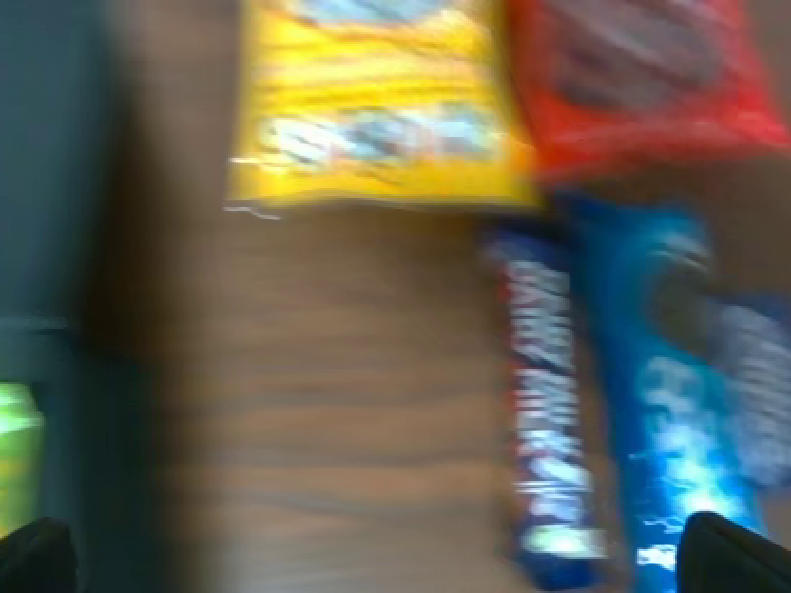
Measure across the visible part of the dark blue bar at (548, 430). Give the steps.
Physical size ≈ 14.5 cm
Opposite edges: (529, 221), (563, 590)
Apparent size = √((563 - 529)² + (590 - 221)²) = 371 px
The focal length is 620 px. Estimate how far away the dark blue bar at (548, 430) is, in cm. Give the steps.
Depth = focal length × physical size / apparent size = 620 × 14.5 / 371 = 24.2 cm
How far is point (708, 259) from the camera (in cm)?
26.7
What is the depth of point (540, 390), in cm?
24.2
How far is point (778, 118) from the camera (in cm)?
27.8
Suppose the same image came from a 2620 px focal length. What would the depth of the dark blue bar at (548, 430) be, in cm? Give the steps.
Depth = focal length × physical size / apparent size = 2620 × 14.5 / 371 = 102.4 cm
